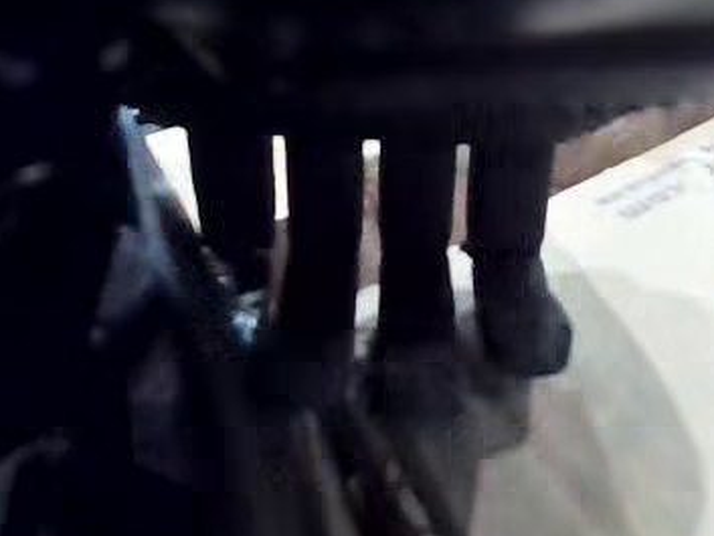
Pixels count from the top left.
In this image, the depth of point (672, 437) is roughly 8.5 centimeters.
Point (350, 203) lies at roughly 9.7 centimeters from the camera.
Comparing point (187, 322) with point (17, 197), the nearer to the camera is point (17, 197).
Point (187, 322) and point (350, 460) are 3.2 centimeters apart.
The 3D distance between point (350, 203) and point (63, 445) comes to 5.6 centimeters.
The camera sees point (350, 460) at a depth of 8.4 centimeters.
